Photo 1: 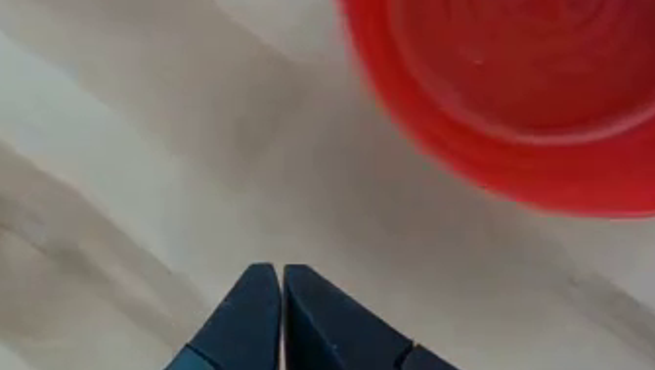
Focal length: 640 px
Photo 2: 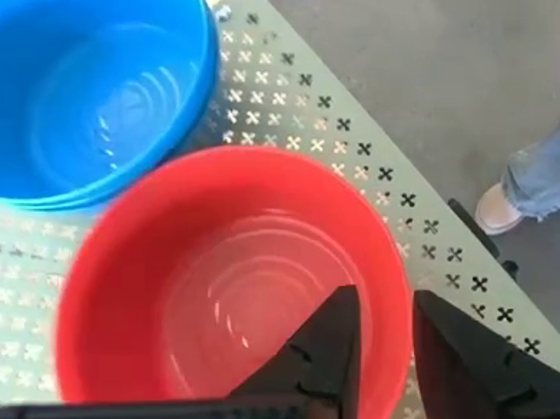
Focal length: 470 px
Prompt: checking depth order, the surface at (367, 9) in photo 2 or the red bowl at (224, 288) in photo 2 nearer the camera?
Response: red bowl at (224, 288) in photo 2

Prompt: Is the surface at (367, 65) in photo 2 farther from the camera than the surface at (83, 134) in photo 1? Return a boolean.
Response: True

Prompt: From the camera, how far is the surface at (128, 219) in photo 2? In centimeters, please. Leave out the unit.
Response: 17.7

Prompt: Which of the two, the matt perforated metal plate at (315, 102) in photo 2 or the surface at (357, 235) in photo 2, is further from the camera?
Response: matt perforated metal plate at (315, 102) in photo 2

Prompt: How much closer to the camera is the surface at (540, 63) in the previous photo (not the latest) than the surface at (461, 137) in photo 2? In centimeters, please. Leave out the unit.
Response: 96.5

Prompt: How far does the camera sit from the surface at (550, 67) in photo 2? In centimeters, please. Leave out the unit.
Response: 116.5

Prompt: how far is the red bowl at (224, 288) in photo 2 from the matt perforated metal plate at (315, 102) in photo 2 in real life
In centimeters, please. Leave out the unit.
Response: 9.8

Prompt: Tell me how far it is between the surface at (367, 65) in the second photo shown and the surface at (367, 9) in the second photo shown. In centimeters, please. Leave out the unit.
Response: 18.7

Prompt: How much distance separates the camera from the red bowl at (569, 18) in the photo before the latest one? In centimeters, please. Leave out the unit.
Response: 18.9

